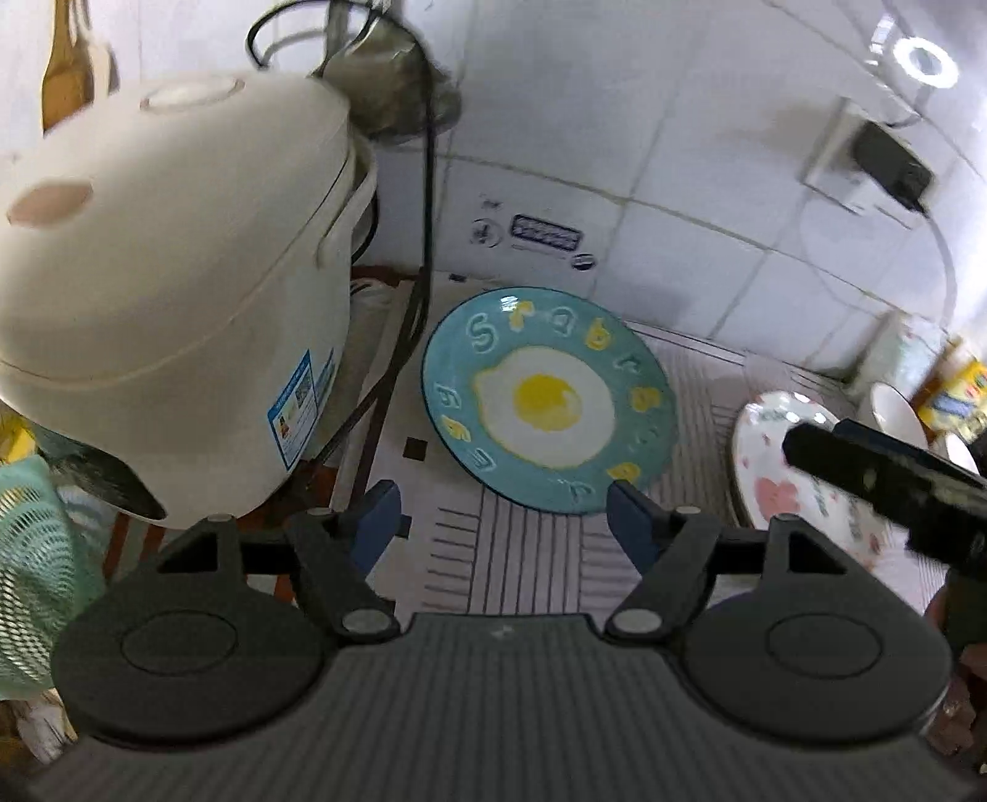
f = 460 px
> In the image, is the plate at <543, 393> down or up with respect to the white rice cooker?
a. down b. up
a.
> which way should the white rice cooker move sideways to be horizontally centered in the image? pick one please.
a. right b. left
a.
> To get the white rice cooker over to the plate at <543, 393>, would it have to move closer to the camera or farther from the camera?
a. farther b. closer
a.
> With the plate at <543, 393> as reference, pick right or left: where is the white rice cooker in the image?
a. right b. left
b.
